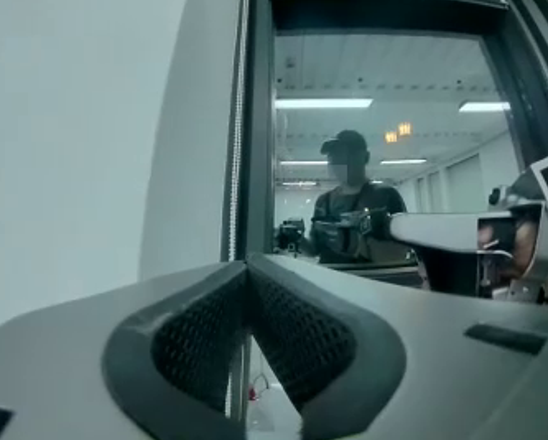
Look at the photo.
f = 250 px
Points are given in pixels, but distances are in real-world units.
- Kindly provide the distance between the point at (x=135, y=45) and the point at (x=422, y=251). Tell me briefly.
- About 337 millimeters.
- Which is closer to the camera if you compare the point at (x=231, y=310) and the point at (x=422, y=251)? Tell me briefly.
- Going with the point at (x=231, y=310).
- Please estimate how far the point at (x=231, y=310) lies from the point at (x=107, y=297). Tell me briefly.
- Looks like 51 millimeters.
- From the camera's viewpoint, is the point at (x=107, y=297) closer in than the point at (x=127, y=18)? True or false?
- True
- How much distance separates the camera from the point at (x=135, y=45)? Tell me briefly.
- Approximately 185 millimeters.
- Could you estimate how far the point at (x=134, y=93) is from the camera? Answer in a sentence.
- That's 184 millimeters.
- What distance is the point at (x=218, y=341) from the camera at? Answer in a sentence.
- Its depth is about 99 millimeters.
